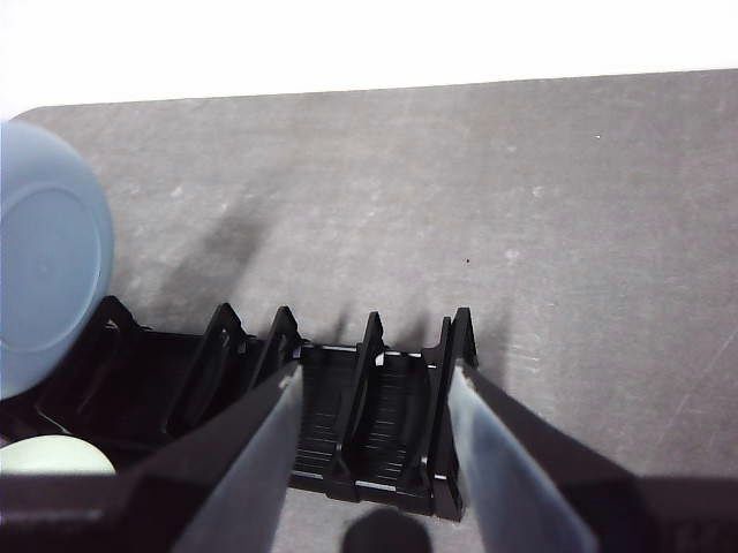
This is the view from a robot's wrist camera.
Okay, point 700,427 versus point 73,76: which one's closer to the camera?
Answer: point 700,427
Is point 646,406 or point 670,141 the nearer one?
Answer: point 646,406
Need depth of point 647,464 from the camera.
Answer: 34.1 centimetres
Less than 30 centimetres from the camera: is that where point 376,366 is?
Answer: no
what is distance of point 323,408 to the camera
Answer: 40.2 centimetres
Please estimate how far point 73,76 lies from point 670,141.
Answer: 82.9 centimetres
